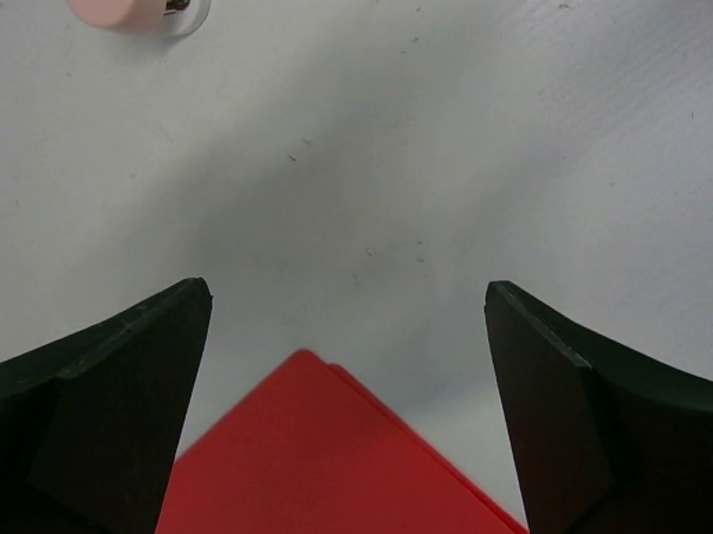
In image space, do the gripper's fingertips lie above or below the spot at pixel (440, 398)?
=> above
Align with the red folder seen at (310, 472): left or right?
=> left
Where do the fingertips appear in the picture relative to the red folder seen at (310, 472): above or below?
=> above
